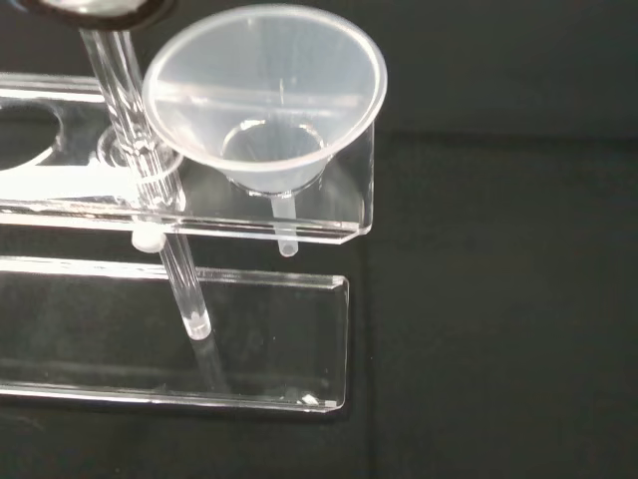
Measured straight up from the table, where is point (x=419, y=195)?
0 millimeters.
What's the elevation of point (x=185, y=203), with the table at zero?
180 millimeters.
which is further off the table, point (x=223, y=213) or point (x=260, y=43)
Point (x=260, y=43).
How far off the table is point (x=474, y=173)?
0 millimeters.
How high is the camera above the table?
373 millimeters.
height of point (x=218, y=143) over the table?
193 millimeters.
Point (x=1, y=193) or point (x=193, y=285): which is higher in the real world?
Point (x=1, y=193).
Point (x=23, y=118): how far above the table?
174 millimeters.
